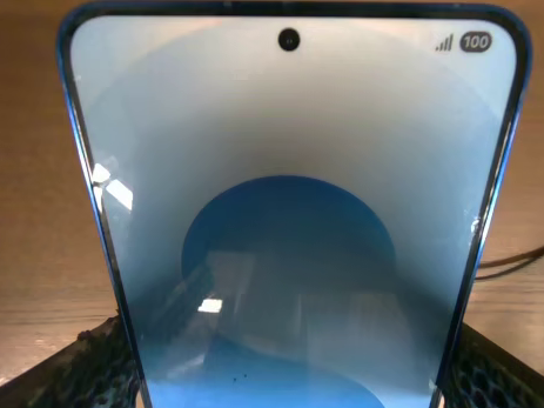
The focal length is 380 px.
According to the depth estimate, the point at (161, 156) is 7.4 cm from the camera.
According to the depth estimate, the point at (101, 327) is 8.8 cm from the camera.
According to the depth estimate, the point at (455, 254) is 7.6 cm from the camera.
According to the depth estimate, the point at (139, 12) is 6.3 cm from the camera.
